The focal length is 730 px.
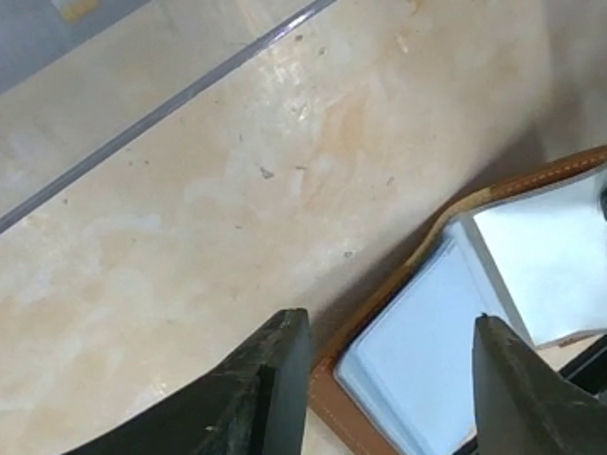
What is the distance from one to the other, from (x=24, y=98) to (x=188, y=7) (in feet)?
0.150

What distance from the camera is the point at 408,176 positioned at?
0.815 feet

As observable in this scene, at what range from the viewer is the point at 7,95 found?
6.86 inches

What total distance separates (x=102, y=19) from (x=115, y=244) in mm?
64

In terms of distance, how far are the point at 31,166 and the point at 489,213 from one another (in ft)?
0.503

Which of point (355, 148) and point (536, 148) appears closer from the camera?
point (355, 148)

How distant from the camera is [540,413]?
0.089 metres

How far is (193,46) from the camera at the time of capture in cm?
19.5

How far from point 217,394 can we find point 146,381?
139 mm

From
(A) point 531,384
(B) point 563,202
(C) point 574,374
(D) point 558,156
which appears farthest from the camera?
(C) point 574,374

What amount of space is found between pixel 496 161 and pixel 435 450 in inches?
4.91

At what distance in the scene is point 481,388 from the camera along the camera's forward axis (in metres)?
0.123

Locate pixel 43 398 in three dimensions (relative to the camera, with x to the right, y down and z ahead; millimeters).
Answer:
(-73, 49, 217)

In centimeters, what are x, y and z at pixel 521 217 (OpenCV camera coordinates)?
(8.1, -0.4, 26.2)

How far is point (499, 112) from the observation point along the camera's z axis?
0.257 metres

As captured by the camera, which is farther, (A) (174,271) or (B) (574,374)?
(B) (574,374)

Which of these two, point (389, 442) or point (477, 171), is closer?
point (477, 171)

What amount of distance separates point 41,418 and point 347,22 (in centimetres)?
14.5

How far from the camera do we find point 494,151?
26.4 cm

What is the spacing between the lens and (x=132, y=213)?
206mm

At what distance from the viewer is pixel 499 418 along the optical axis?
0.336 feet

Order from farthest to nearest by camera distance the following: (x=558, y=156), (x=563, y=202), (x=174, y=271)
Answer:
(x=558, y=156) → (x=563, y=202) → (x=174, y=271)

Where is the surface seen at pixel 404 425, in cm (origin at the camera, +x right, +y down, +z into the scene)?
(4.1, 7.9, 28.7)
